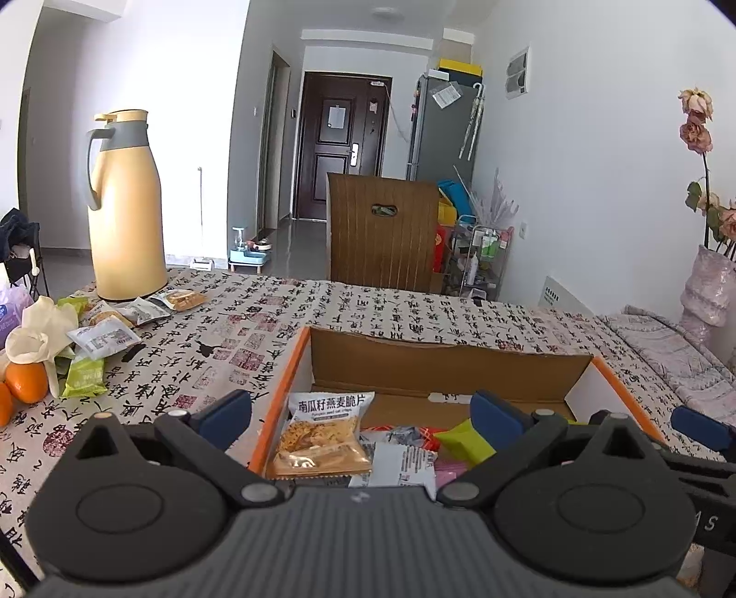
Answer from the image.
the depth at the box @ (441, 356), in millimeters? 331 mm
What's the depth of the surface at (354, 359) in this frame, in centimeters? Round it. 34 cm
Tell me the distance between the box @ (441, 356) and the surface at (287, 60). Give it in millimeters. 4055 mm
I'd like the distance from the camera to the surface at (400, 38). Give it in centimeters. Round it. 329 cm
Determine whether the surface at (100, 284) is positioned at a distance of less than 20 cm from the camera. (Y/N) N
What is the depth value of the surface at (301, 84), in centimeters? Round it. 378 cm
